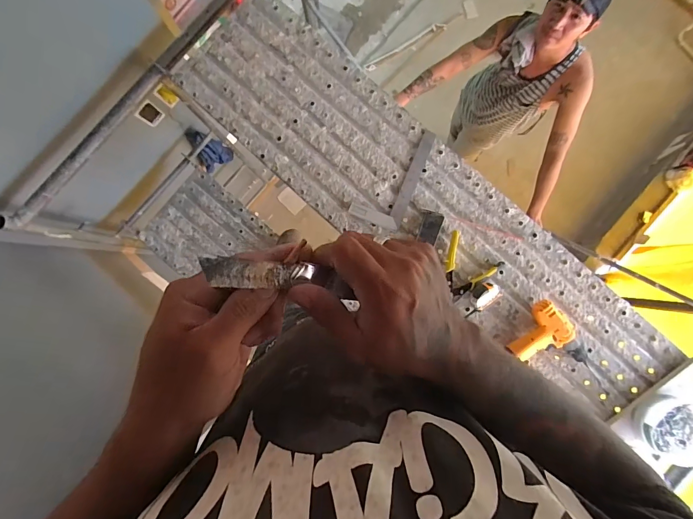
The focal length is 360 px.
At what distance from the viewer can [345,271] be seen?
0.23m

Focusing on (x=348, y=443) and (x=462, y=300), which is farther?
(x=462, y=300)

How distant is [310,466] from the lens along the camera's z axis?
0.22 m

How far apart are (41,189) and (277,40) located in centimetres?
78.8

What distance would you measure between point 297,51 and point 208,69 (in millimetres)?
254

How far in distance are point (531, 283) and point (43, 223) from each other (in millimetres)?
1463

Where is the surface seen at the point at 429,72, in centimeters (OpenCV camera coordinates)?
(34.6, -77.6, 148.0)

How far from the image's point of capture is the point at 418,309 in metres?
0.23

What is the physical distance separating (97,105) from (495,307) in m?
1.27

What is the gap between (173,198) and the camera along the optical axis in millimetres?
1426

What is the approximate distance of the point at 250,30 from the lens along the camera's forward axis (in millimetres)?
1003

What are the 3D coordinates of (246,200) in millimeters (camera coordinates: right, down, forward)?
(-670, -393, 2381)

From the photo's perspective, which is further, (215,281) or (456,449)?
(456,449)

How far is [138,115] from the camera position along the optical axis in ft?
3.99

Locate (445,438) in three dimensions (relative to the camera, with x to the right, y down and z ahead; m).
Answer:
(0.065, 0.118, 0.235)

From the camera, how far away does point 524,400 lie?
0.28m

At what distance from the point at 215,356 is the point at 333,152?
2.806 ft

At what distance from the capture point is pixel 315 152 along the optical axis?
0.99 m

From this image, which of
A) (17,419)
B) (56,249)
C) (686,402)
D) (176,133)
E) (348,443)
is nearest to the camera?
(348,443)

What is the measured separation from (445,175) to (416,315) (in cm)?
83.2

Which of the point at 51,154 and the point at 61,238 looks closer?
the point at 51,154

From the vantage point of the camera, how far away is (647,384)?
0.96 metres

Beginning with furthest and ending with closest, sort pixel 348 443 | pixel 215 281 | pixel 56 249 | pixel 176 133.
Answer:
pixel 176 133
pixel 56 249
pixel 348 443
pixel 215 281
